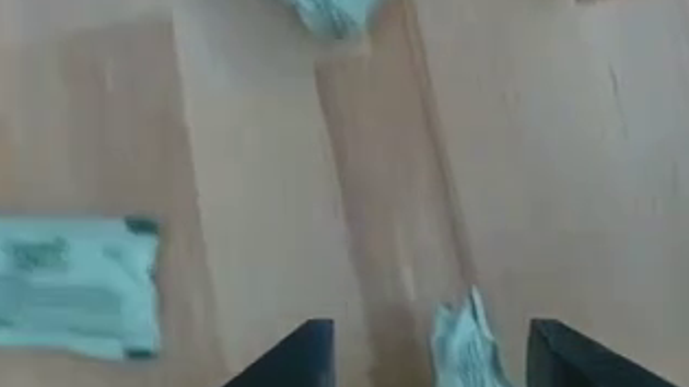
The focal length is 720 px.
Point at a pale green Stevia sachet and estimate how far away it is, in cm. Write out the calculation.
Pixel: (49, 276)
Opposite edges: (42, 347), (49, 216)
Size in the image = sqrt((49 - 42)^2 + (347 - 216)^2) = 131 px
True size: about 2.9 cm
Distance = focal length * true size / size in the image = 720 * 2.9 / 131 = 15.9 cm
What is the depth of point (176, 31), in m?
0.160
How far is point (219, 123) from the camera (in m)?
0.157
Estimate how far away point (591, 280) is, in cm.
14.2
